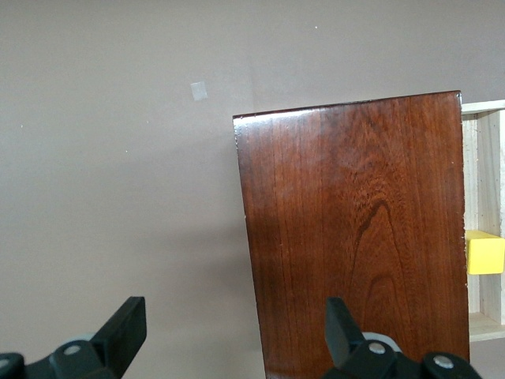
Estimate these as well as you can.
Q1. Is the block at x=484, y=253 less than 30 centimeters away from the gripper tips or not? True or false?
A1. False

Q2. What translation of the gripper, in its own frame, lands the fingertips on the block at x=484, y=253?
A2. Right by 31.4 centimeters, down by 3.9 centimeters and forward by 23.5 centimeters

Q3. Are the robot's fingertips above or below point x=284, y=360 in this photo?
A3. Above

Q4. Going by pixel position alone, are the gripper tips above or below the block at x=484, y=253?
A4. Below

